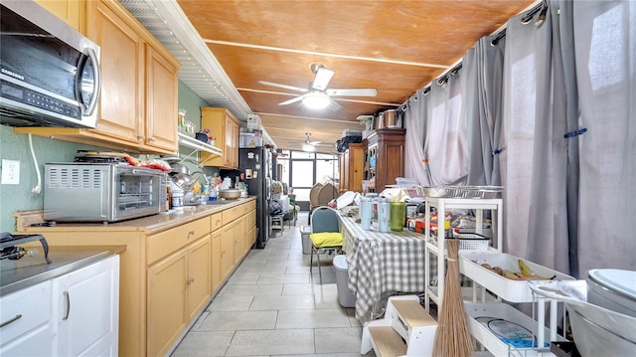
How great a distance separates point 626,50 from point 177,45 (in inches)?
119

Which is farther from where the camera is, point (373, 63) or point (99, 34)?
point (373, 63)

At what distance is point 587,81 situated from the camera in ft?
4.15

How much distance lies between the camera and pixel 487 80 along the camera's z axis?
1976 millimetres

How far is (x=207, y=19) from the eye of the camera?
80.4 inches

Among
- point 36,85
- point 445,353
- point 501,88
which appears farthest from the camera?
point 501,88

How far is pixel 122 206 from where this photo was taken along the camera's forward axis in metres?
1.55

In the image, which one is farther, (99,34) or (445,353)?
(99,34)

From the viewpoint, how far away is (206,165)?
3.74m

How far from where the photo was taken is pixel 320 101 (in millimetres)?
3080

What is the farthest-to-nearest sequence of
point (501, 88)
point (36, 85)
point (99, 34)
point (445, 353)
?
point (501, 88) → point (99, 34) → point (445, 353) → point (36, 85)

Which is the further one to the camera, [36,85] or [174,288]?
[174,288]

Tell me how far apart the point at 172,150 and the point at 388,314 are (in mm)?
2283

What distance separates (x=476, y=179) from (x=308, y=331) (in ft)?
6.16

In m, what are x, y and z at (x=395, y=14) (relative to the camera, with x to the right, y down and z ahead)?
(0.57, -1.21, 1.86)

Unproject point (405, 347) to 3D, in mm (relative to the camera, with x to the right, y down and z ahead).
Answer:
(550, 1056, 1569)

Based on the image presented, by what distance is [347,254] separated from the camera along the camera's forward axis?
232 centimetres

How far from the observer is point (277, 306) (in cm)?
242

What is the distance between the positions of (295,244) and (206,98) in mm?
3012

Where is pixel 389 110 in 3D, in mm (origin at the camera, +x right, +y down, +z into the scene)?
(1114, -1060, 3938)

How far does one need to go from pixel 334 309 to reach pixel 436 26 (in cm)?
258

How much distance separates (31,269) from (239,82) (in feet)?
9.48

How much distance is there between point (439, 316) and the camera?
1.35m
